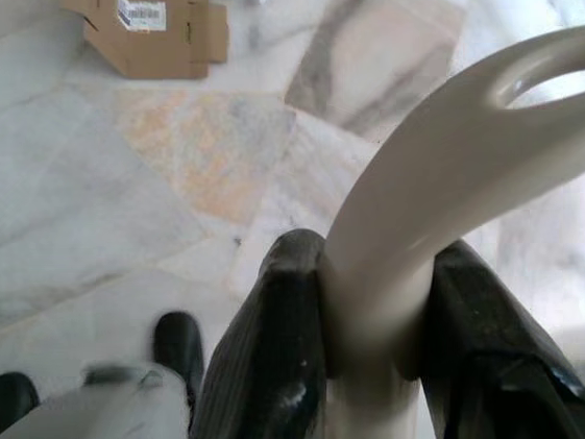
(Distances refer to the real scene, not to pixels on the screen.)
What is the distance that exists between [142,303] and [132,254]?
0.077m

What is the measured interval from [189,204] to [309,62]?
32.3cm

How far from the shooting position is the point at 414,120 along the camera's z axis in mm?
67

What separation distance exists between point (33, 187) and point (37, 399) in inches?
12.51

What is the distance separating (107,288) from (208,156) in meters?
0.258

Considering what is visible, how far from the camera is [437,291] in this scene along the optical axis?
0.066 meters

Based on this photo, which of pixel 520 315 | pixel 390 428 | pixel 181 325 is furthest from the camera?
pixel 181 325

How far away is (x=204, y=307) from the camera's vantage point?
65.6 centimetres

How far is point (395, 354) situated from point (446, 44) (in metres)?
0.838

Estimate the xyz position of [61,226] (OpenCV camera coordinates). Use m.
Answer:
(-0.359, 0.011, 0.653)

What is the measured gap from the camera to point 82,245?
652mm

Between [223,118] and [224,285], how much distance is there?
275 millimetres

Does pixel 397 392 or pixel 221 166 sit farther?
pixel 221 166

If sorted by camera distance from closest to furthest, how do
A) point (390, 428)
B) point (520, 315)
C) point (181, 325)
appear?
point (520, 315) < point (390, 428) < point (181, 325)

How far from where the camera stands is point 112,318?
0.640 metres

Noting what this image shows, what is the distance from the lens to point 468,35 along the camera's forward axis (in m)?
0.791

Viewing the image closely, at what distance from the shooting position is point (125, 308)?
64.4cm

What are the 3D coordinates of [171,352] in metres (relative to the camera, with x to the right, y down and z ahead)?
(-0.177, 0.195, 0.614)

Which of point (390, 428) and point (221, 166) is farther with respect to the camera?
point (221, 166)

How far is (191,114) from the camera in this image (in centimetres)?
69.7

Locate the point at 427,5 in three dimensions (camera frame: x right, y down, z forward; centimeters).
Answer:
(25.3, -40.2, 78.5)

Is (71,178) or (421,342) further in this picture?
(71,178)

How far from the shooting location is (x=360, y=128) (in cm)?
72.8
